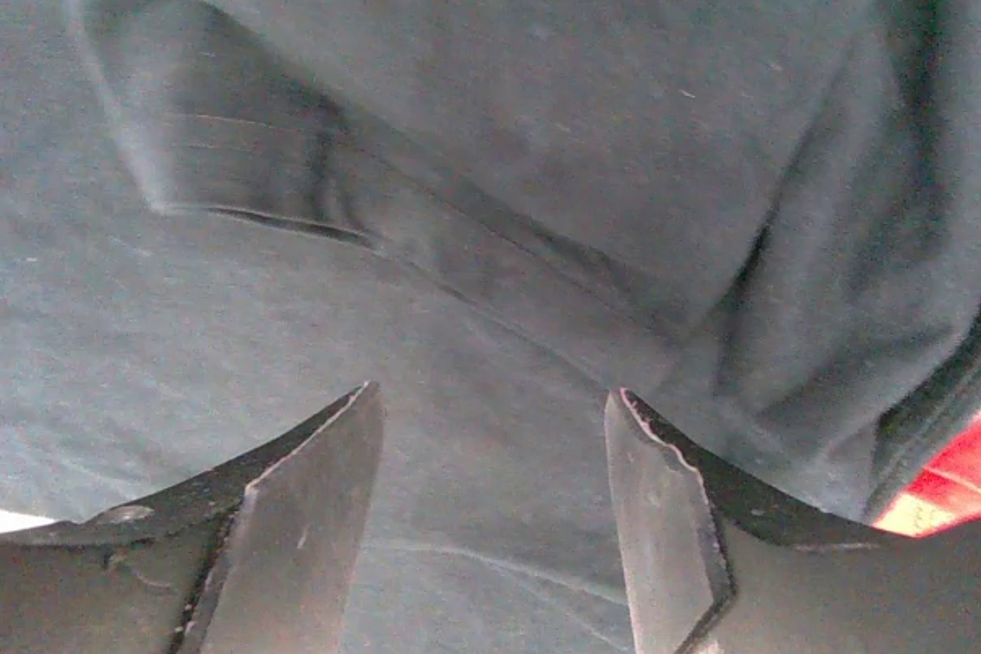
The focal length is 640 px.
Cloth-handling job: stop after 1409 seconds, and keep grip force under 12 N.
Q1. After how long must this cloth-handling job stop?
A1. The job must stop after 1409 seconds.

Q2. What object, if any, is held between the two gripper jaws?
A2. Nothing, the jaws are empty

Q3. How far ahead of the fingertips, in the direction they point, is the spot @ (327, 177)? Answer in cm.
A3. 5.5

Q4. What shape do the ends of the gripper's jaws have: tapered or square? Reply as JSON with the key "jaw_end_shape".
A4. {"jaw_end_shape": "tapered"}

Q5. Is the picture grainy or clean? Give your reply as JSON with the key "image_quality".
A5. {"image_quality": "grainy"}

Q6. Compute the lateral displacement of the spot @ (327, 177) from the center of the fingertips. Answer in cm.
A6. 4.5 to the left

